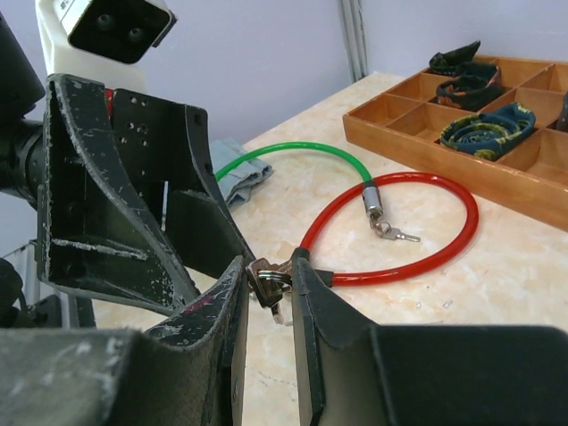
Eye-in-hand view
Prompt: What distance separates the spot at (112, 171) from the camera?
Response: It's about 15.8 cm away.

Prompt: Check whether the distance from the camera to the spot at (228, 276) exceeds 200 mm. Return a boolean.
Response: false

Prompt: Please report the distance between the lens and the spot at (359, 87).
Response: Around 75.6 cm.

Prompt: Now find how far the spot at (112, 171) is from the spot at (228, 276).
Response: I get 8.3 cm.

